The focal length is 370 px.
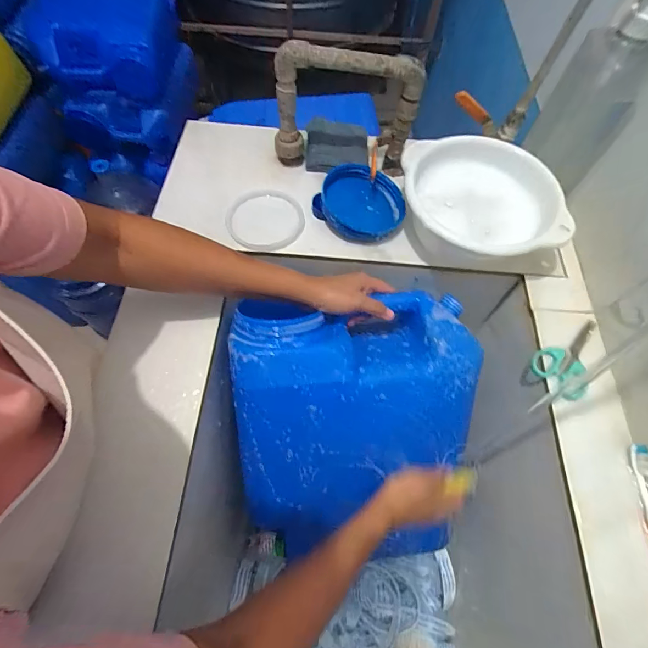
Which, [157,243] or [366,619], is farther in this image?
[366,619]

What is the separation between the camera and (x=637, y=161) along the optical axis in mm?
447

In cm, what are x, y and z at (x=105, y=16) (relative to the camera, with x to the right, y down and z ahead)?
(-62.2, -87.3, 105.2)

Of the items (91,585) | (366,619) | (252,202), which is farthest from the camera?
(366,619)

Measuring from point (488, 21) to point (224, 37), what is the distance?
3.430ft

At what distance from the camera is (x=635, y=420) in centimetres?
42.4

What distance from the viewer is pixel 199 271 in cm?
39.6

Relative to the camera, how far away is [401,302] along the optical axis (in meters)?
0.494

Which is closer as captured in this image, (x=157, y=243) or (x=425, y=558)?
(x=157, y=243)

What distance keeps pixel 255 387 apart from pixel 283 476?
0.437 feet

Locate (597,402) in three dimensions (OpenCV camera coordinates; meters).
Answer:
(0.325, 0.094, 0.441)

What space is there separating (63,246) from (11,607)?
24.2cm

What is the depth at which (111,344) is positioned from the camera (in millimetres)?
446

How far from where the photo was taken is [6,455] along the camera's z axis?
227 mm

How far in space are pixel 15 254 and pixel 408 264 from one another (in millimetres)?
436

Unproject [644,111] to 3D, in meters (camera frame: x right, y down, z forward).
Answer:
(0.384, -0.255, 0.443)

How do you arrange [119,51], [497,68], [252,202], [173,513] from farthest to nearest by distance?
[497,68] > [119,51] > [252,202] > [173,513]

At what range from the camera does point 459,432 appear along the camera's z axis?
0.487 m

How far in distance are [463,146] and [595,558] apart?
527 mm

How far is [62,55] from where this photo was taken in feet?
3.371

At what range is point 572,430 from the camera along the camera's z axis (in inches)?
17.00

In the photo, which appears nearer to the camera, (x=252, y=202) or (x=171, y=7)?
(x=252, y=202)

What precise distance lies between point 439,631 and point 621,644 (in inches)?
14.98
